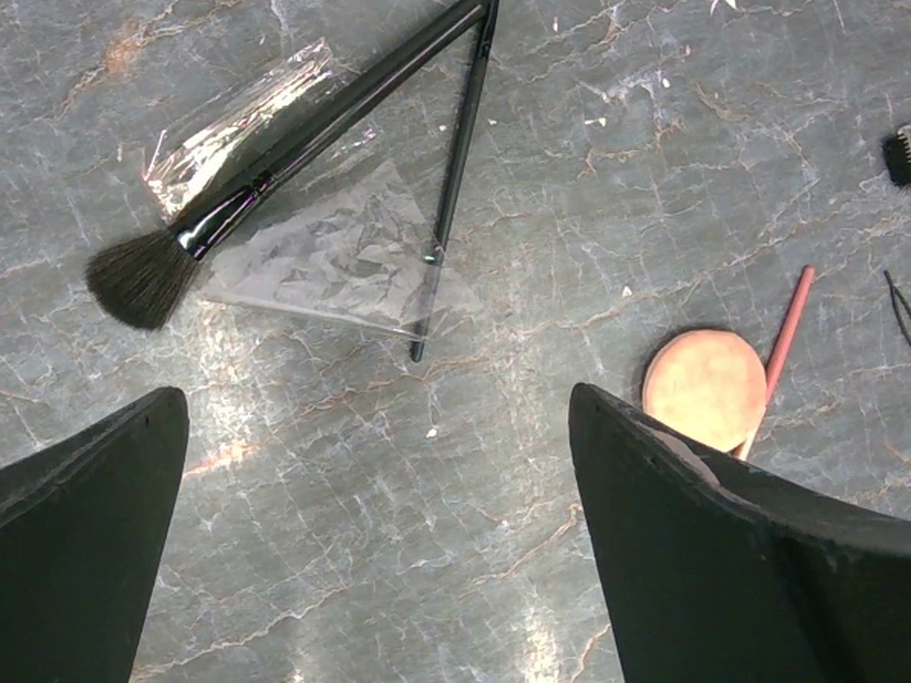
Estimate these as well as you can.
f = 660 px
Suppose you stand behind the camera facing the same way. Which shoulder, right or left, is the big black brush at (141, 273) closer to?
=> left
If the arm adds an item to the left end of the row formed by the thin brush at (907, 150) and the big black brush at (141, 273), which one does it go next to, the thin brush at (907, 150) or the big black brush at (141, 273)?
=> the big black brush
